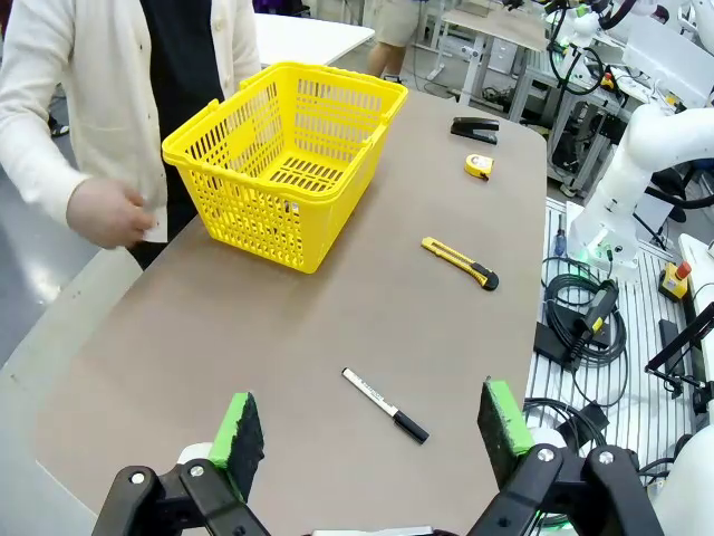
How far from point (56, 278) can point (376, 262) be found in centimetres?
174.1

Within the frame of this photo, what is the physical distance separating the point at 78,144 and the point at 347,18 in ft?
12.65

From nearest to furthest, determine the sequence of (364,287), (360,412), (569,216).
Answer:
(360,412) < (364,287) < (569,216)

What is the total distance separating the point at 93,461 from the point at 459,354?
0.51 metres

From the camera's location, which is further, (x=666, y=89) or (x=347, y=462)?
(x=666, y=89)

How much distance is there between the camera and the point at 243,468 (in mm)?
110

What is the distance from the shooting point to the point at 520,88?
79.39 inches

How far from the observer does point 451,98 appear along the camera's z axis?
3.12m

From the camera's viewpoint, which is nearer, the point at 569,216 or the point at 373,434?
the point at 373,434

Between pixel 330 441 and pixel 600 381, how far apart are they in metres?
0.57

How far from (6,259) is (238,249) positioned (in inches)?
77.08

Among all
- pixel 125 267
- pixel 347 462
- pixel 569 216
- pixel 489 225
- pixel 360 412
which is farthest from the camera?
pixel 125 267

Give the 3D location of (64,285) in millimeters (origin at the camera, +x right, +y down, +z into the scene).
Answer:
(-1363, 64, 1550)

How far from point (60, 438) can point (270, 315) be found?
34.8 centimetres

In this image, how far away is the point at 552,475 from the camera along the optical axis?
0.08 meters

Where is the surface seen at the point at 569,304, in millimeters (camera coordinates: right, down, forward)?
(474, 72, 807)

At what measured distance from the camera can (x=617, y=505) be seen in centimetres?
6.9

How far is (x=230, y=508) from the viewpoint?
7.9 cm

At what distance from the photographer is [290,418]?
46.5 cm

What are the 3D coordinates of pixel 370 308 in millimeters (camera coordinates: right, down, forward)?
(23, 53, 580)

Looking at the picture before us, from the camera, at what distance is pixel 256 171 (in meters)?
0.71

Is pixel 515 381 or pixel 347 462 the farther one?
pixel 515 381

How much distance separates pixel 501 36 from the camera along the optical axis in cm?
173.1
